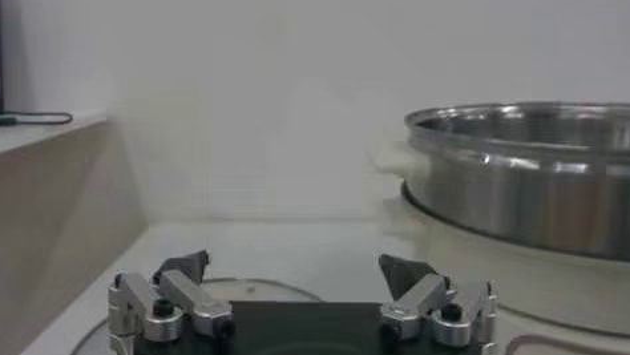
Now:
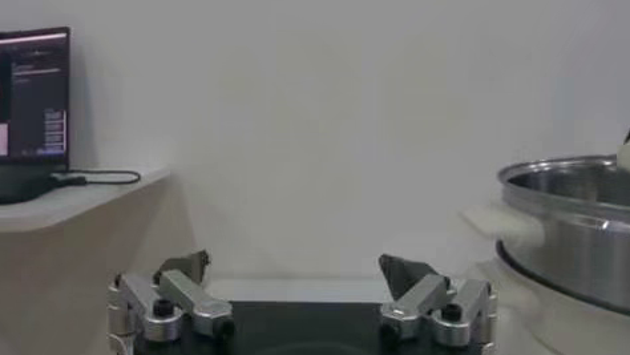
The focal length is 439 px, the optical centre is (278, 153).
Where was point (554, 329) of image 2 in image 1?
[444, 257]
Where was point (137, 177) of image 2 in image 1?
[69, 118]
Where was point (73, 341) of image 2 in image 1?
[19, 284]
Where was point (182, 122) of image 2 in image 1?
[122, 66]
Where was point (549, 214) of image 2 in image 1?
[442, 152]
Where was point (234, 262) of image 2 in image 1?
[177, 206]
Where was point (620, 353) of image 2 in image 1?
[492, 275]
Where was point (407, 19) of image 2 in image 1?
out of view
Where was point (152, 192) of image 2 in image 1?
[93, 136]
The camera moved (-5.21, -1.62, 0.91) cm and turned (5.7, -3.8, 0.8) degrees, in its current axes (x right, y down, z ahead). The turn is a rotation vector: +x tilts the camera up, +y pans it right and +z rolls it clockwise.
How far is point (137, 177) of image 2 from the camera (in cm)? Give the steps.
Match in image 1: (69, 118)
Lens distortion: small
Corrected for the turn = (69, 118) rotated by (-5.7, 3.8, -0.8) degrees = (104, 165)
Disparity in x = 104 - 137 = -33 px
Pixels from centre = 104 - 278 = -174 px
Depth = (focal length · move right - pixels from centre · move ahead) / disparity = (439 · (-5.21) - (-174) · 0.91) / (-33) = (-2287.19 - (-158.34)) / (-33) = -2128.85 / (-33) = 64.5 cm
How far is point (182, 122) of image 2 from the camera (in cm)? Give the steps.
Match in image 1: (122, 66)
Lens distortion: small
Corrected for the turn = (122, 66) rotated by (-5.7, 3.8, -0.8) degrees = (155, 114)
Disparity in x = 155 - 182 = -27 px
Pixels from centre = 155 - 278 = -123 px
Depth = (focal length · move right - pixels from centre · move ahead) / disparity = (439 · (-5.21) - (-123) · 0.91) / (-27) = (-2287.19 - (-111.93)) / (-27) = -2175.26 / (-27) = 80.6 cm
